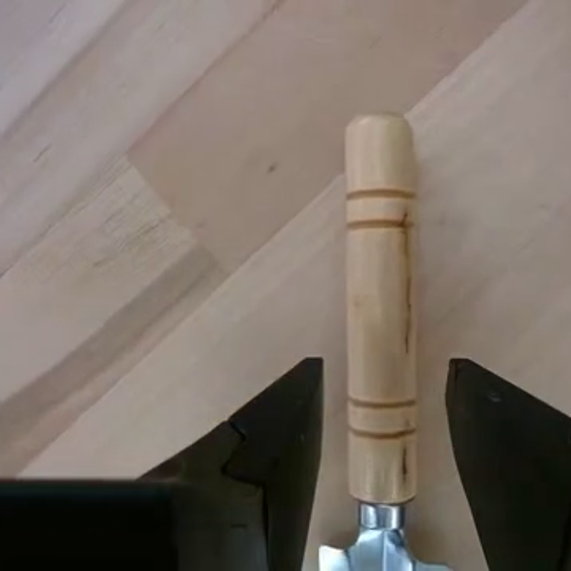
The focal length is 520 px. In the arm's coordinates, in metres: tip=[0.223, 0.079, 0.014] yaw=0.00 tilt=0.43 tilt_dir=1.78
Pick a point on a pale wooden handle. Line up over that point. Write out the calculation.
Pale wooden handle: at (379, 286)
Going straight down, the gripper lands at: (384, 374)
Gap right in the image ≈ -0.001 m
Gap up in the image ≈ 0.021 m
Image right, in the arm's axes = (cos(yaw), sin(yaw)) = (cos(0.00), sin(0.00)) = (1.000, 0.000)
Image up, in the arm's axes = (-sin(yaw), cos(yaw)) = (0.000, 1.000)
Move = gap right × image right + gap up × image up = -0.001 × (1.000, 0.000) + 0.021 × (0.000, 1.000) = (-0.001, 0.021) m
Goal = tip + move = (0.223, 0.079) + (-0.001, 0.021) = (0.222, 0.100) m
Length of the move = √((-0.001)² + 0.021²) = 0.021 m
Lined up already (within 0.02 m)? 0.021 ≥ 0.02, so no
